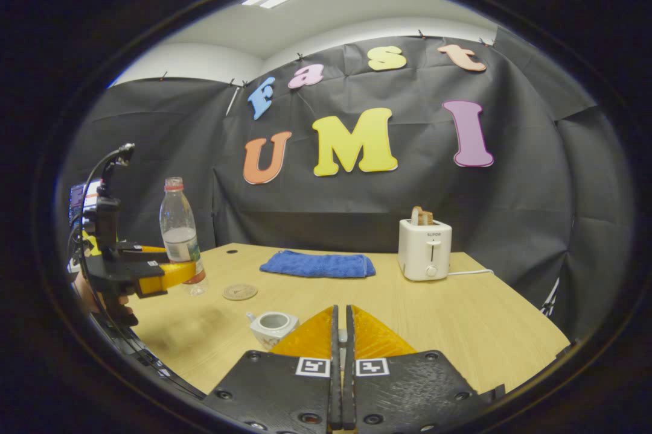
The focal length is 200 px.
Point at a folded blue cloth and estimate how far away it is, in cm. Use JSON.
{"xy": [317, 266], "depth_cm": 61.5}
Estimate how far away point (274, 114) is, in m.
0.962
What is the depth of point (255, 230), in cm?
109.0
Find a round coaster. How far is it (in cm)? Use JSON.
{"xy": [239, 292], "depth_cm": 44.5}
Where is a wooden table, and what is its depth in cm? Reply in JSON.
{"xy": [470, 326], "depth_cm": 26.8}
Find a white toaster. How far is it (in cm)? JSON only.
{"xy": [425, 249], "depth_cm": 48.2}
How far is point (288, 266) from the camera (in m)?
0.605
